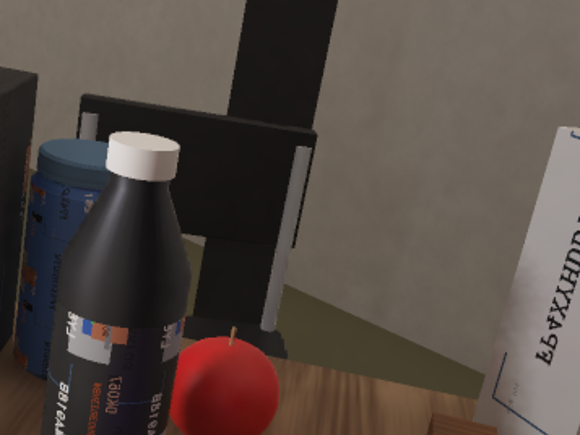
How far away does the surface at (509, 190) sit from the point where this was shot?
A: 108.6 centimetres B: 177.8 centimetres C: 476.1 centimetres D: 290.9 centimetres
-> D
Is it the case that the surface at (530, 203) is closer to the camera than the surface at (283, 257)?
A: Yes B: No
-> B
Which one is deeper in the image, the surface at (242, 359) or the surface at (335, 383)?
A: the surface at (335, 383) B: the surface at (242, 359)
-> A
Give the depth of the surface at (143, 351) relative to the camera.
A: 23.0 centimetres B: 41.7 centimetres C: 7.0 centimetres D: 12.7 centimetres
-> B
Find the distance between the surface at (98, 325) and the camera.
A: 24.7 centimetres B: 67.9 centimetres C: 40.9 centimetres
-> C
Estimate the real-world distance between the surface at (335, 383) and the surface at (283, 257).
A: 74.3 centimetres B: 114.6 centimetres
-> B
